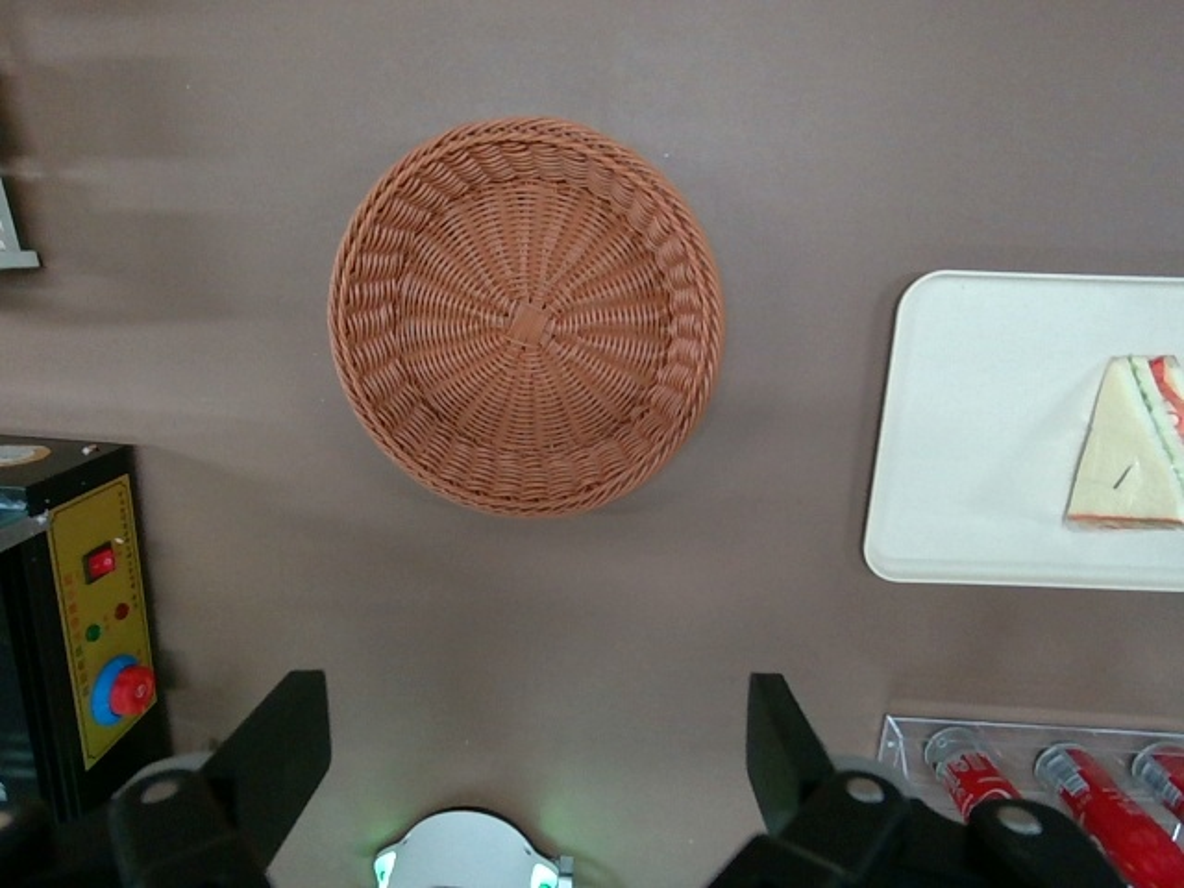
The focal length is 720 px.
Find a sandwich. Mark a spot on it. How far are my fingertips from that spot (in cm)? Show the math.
Where the fingertips would meet: pixel (543, 683), depth ≈ 16.3 cm
Sandwich: pixel (1129, 452), depth ≈ 57.7 cm
Ahead = object depth − fingertip depth = 57.7 − 16.3 = 41.4 cm
Right of the fingertips ≈ 44.3 cm
Down from the fingertips ≈ -5.4 cm
Distance = √(ahead² + right² + down²) = √(41.4² + 44.3² + (-5.4)²) = 60.9 cm
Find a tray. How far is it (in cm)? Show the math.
Location: (981, 428)
Opposite edges: (1023, 584), (1034, 273)
Span in pixels = √((1034 − 1023)² + (584 − 273)²) = 311 px
Real span ≈ 26.9 cm
Distance from the camera = focal length × real span / span in pixels = 720 × 26.9 / 311 = 62.3 cm
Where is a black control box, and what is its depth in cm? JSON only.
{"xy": [82, 611], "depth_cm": 56.8}
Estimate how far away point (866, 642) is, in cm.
65.6
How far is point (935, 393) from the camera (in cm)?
58.8
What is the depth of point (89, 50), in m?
0.54
